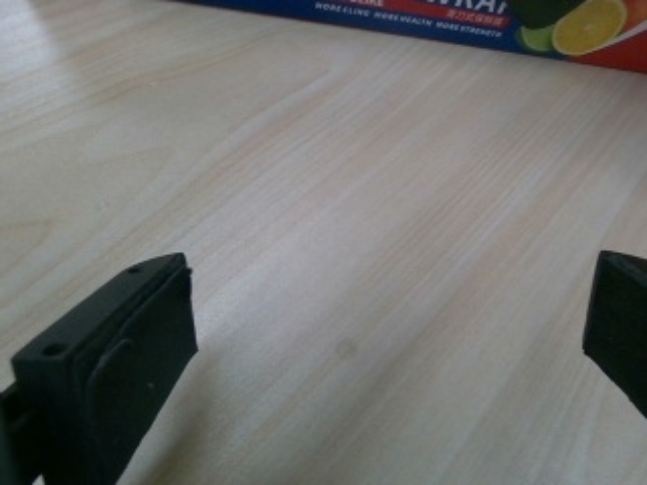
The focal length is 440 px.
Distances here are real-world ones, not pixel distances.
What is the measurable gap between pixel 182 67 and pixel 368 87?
0.232 ft

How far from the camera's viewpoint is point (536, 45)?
199mm

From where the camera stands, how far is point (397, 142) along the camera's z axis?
0.166 metres

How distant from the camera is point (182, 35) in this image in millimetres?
170

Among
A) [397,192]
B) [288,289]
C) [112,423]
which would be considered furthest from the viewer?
[397,192]

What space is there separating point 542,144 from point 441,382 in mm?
113

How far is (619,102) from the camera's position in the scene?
0.660ft

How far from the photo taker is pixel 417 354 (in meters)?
0.131

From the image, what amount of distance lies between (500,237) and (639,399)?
84 mm

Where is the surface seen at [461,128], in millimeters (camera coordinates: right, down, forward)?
(56, -46, 175)

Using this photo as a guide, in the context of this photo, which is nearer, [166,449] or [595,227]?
[166,449]

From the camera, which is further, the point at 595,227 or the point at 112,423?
the point at 595,227

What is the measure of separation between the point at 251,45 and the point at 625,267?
0.151m

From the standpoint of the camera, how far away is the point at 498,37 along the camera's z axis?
0.195 meters

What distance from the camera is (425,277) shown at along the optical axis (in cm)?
14.3

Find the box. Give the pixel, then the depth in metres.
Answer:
(565, 25), 0.192 metres

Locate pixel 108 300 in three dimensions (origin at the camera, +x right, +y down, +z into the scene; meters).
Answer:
(-0.035, 0.009, 0.073)

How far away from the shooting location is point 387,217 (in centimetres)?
15.1
